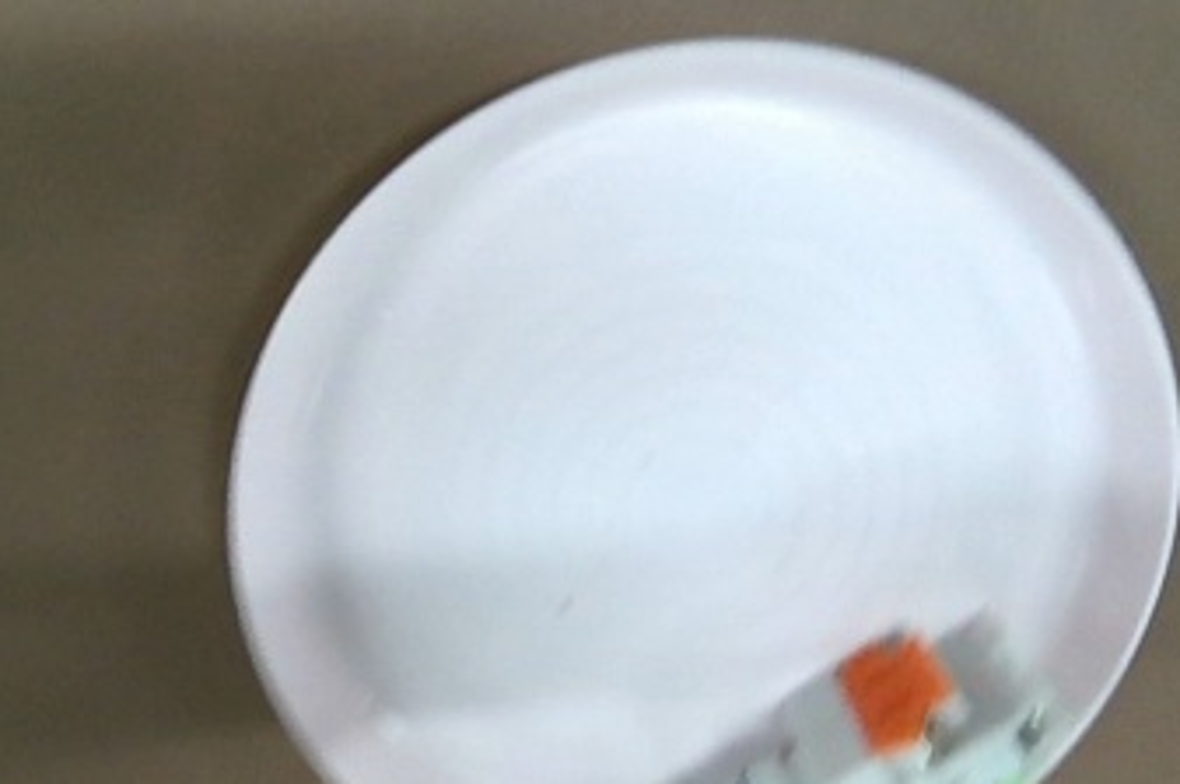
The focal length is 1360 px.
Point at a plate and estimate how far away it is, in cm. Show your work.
Location: (730, 362)
Edge pixels: (236, 584), (1156, 325)
Apparent size = sqrt((1156 - 236)**2 + (584 - 325)**2) = 956 px
Physical size ~ 18.2 cm
Distance = focal length * physical size / apparent size = 1360 * 18.2 / 956 = 25.9 cm
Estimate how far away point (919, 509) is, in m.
0.278
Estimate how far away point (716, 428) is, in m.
0.269
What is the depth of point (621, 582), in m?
0.282
